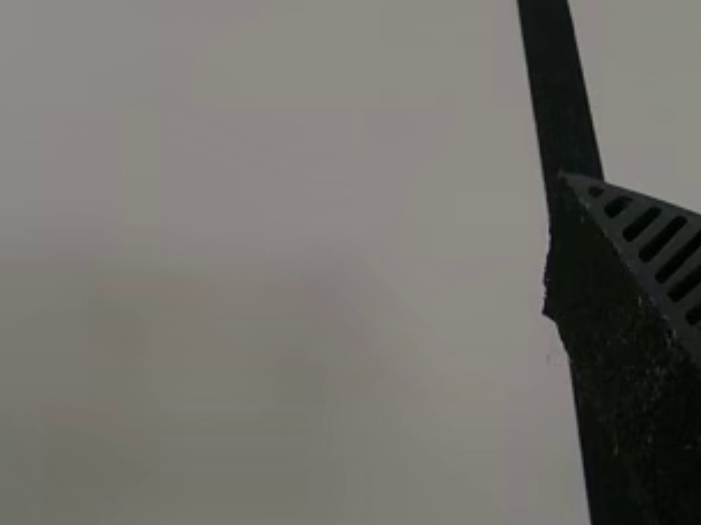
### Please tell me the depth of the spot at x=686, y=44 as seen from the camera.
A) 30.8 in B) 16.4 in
B

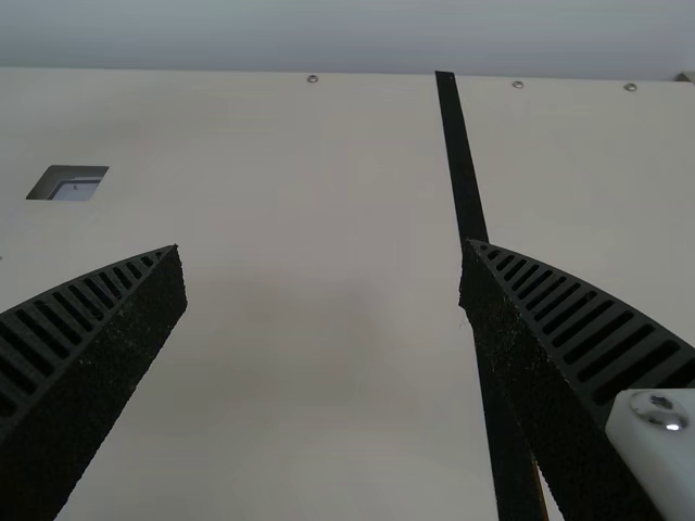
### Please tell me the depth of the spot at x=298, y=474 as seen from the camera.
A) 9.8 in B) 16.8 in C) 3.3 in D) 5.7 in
A

